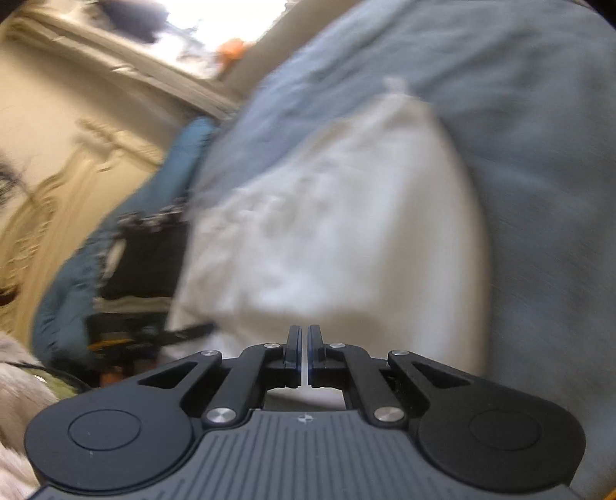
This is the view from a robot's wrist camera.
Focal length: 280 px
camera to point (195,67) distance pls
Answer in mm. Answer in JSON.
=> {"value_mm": 1594}
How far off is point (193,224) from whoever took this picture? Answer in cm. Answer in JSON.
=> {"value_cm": 75.7}
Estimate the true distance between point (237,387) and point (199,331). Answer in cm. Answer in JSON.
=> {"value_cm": 33.3}
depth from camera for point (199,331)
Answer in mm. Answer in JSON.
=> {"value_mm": 370}
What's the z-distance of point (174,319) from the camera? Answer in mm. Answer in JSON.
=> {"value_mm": 509}
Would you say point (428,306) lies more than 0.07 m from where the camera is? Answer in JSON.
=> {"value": true}
